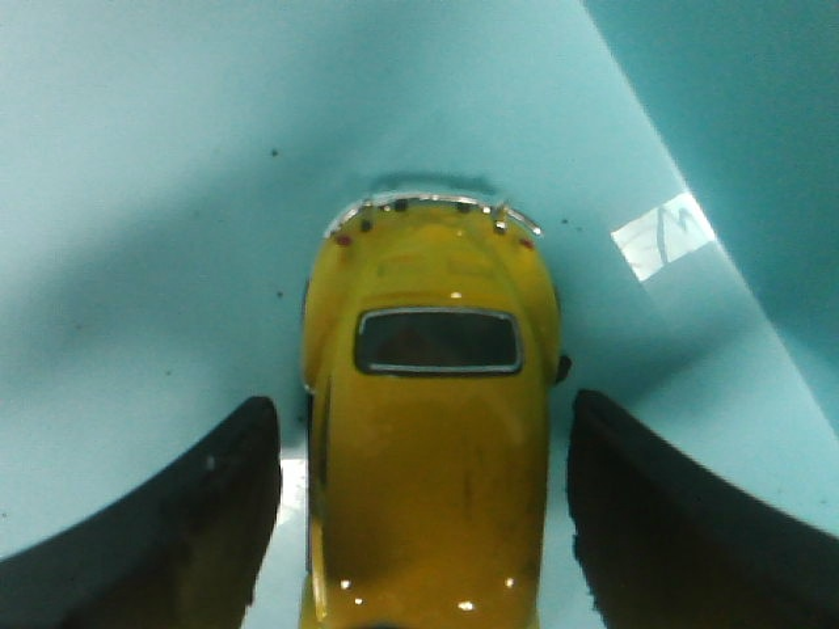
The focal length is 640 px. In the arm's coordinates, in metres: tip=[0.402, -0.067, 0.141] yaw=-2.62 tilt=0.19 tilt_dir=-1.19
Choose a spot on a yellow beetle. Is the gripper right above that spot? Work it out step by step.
Yellow beetle: at (430, 418)
Going straight down, the gripper lands at: (418, 472)
Error right in the image: about 0.001 m
Error up in the image: about 0.017 m
Image right, in the arm's axes = (cos(yaw), sin(yaw)) = (cos(-2.62), sin(-2.62)) = (-0.867, -0.498)
Image up, in the arm's axes = (-sin(yaw), cos(yaw)) = (0.498, -0.867)
Move = error right * image right + error up * image up = 0.001 * (-0.867, -0.498) + 0.017 * (0.498, -0.867) = (0.008, -0.015) m
New position = tip + move = (0.402, -0.067) + (0.008, -0.015) = (0.410, -0.082) m
Length of the move = sqrt(0.008^2 + (-0.015)^2) = 0.017 m
Lined up (within 0.02 m)? 0.017 < 0.02, so yes
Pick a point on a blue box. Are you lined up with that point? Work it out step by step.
Blue box: at (157, 146)
Going straight down, the gripper lands at: (418, 472)
Error right in the image: about -0.050 m
Error up in the image: about 0.056 m
Image right, in the arm's axes = (cos(yaw), sin(yaw)) = (cos(-2.62), sin(-2.62)) = (-0.867, -0.498)
Image up, in the arm's axes = (-sin(yaw), cos(yaw)) = (0.498, -0.867)
Move = error right * image right + error up * image up = -0.050 * (-0.867, -0.498) + 0.056 * (0.498, -0.867) = (0.071, -0.024) m
New position = tip + move = (0.402, -0.067) + (0.071, -0.024) = (0.473, -0.091) m
Length of the move = sqrt(0.071^2 + (-0.024)^2) = 0.075 m
Lined up (within 0.02 m)? 0.075 >= 0.02, so no
